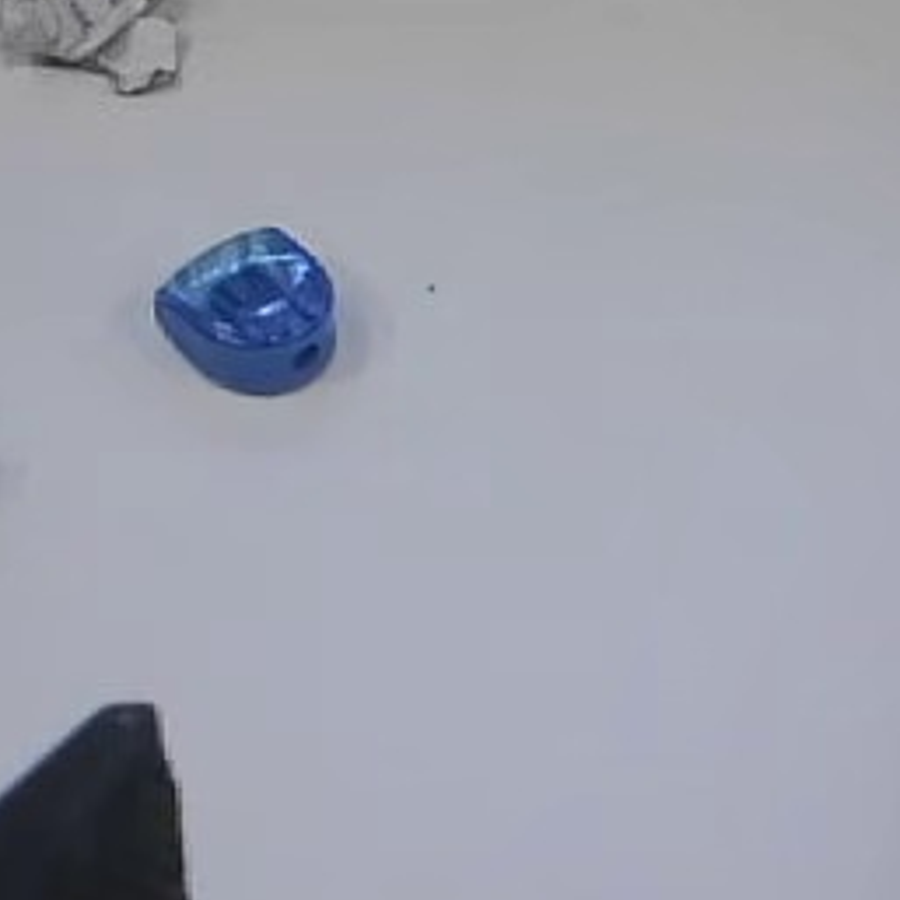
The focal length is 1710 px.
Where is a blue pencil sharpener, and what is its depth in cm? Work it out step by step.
Location: (246, 309)
Endpoints: (200, 257), (316, 374)
Size in the image = sqrt((316 - 200)^2 + (374 - 257)^2) = 165 px
Real size: about 4.2 cm
Distance from the camera = focal length * real size / size in the image = 1710 * 4.2 / 165 = 43.5 cm
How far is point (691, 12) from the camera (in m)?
0.51
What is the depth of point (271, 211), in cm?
44.8
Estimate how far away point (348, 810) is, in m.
0.35
